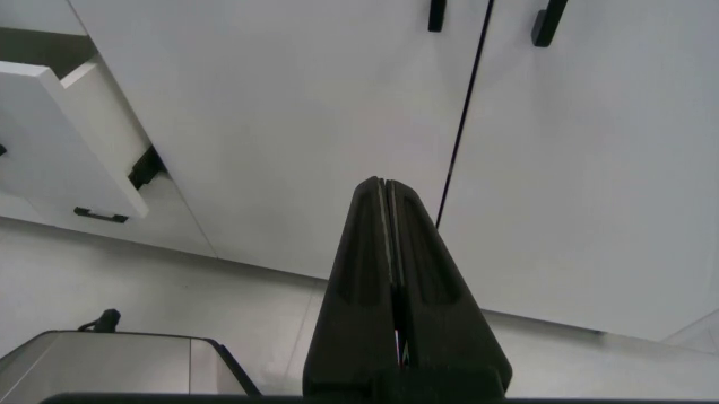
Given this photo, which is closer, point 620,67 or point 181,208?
point 620,67

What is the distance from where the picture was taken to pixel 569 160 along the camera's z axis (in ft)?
1.41

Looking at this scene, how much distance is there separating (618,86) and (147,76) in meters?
0.49

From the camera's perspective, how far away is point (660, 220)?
1.583ft

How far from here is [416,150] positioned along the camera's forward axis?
0.45m

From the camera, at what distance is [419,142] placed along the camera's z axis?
435mm

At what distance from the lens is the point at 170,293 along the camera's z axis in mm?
790

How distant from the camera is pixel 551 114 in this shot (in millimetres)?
387

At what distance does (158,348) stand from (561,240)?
22.84 inches

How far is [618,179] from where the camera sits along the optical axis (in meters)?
0.44

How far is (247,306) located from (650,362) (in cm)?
80.2

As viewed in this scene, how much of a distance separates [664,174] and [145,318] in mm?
892

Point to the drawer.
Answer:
(65, 133)

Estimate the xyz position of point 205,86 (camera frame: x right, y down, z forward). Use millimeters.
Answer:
(-173, -131, 416)

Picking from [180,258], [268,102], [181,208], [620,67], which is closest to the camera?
[620,67]

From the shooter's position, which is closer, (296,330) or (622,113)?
(622,113)

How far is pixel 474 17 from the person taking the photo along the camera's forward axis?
322 mm

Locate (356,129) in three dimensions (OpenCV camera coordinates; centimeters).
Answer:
(-0.3, -8.5, 43.4)
